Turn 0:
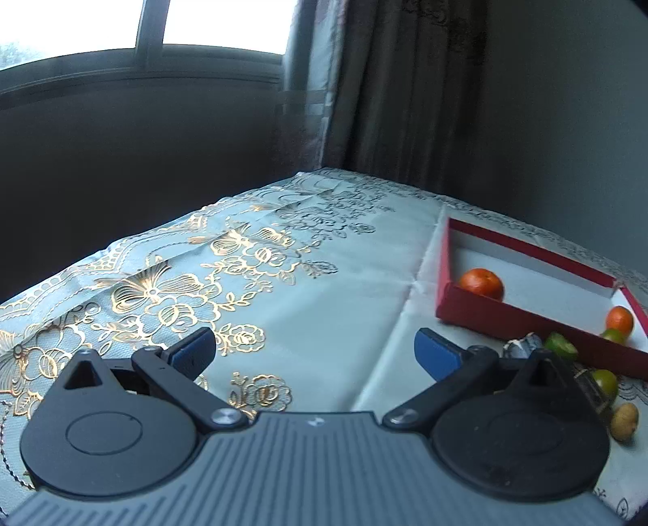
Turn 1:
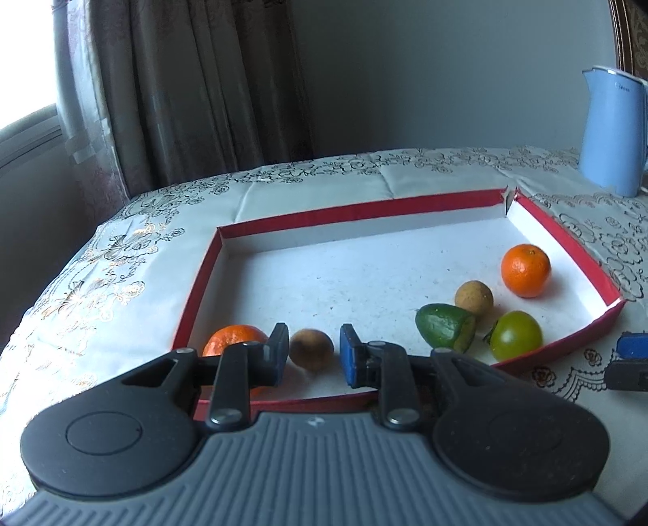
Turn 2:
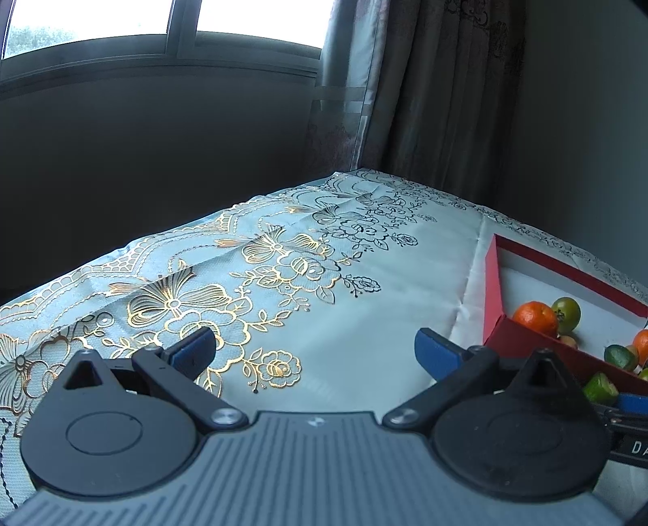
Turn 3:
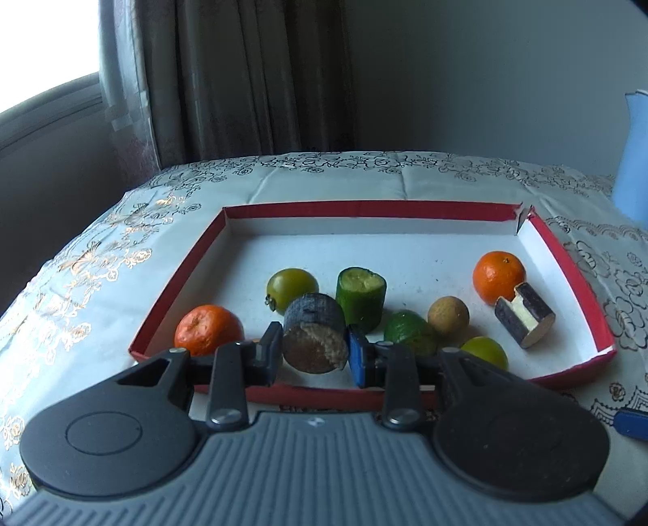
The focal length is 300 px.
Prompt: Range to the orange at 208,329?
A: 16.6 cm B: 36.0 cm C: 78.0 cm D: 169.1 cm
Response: A: 16.6 cm

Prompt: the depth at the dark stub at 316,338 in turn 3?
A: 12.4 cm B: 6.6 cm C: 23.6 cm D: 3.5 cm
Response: A: 12.4 cm

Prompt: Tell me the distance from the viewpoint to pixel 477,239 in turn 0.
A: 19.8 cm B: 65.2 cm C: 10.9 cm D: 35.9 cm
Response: D: 35.9 cm

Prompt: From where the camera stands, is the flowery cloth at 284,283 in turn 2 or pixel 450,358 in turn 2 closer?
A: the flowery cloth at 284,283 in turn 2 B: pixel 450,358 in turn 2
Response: B: pixel 450,358 in turn 2

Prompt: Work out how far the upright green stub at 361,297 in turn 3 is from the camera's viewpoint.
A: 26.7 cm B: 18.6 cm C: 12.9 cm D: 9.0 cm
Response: B: 18.6 cm

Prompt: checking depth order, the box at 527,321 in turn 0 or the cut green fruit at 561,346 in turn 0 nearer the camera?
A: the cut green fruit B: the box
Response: A: the cut green fruit

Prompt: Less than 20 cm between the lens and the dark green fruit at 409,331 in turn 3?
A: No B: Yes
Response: B: Yes

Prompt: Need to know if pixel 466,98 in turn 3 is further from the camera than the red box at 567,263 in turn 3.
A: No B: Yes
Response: B: Yes

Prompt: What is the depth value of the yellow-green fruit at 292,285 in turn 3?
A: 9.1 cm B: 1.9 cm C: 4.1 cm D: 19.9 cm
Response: D: 19.9 cm

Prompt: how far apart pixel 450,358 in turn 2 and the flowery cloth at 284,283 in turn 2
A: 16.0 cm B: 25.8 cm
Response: A: 16.0 cm

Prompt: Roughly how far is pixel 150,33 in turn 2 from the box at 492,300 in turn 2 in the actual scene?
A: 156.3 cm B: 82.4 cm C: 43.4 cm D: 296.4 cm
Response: B: 82.4 cm

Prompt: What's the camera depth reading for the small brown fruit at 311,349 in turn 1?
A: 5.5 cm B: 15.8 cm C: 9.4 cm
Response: B: 15.8 cm

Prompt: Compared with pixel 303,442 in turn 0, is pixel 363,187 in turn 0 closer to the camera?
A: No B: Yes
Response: A: No

